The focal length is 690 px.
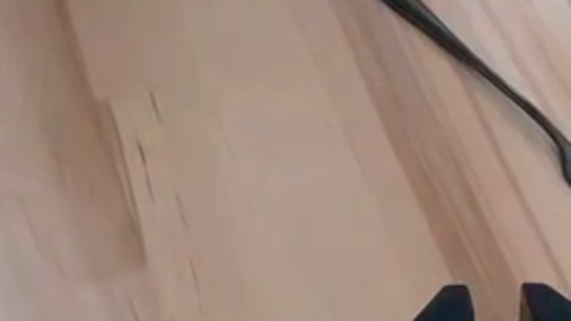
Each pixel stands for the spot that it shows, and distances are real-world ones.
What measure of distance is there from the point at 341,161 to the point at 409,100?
0.162 feet

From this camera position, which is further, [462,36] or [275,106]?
[462,36]

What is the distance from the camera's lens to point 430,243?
28.2 cm

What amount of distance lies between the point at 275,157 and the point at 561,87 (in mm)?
158

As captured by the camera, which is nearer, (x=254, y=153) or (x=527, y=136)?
(x=254, y=153)

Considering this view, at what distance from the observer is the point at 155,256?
0.862 feet

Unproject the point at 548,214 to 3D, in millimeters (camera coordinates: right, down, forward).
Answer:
(120, 25, 299)

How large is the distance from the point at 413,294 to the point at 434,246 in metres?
0.025

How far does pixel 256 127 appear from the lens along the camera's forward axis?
297mm

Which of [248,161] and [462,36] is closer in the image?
[248,161]

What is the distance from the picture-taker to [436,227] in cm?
28.6

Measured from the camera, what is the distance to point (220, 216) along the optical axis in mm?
274

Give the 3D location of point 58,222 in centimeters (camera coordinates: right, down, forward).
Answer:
(-7.8, 2.3, 26.4)

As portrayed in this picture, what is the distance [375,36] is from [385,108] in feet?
0.138

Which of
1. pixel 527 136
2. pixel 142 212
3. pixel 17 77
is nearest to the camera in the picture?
pixel 142 212

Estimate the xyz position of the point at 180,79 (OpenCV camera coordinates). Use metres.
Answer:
(-0.041, -0.034, 0.303)

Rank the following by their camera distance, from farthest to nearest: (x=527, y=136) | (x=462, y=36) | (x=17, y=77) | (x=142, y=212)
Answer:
1. (x=462, y=36)
2. (x=527, y=136)
3. (x=17, y=77)
4. (x=142, y=212)

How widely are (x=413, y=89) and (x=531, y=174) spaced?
6.9 centimetres

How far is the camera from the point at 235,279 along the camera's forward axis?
0.262 meters

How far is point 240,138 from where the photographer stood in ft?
0.962

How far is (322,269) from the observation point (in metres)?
0.269

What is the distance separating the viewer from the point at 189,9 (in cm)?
32.2
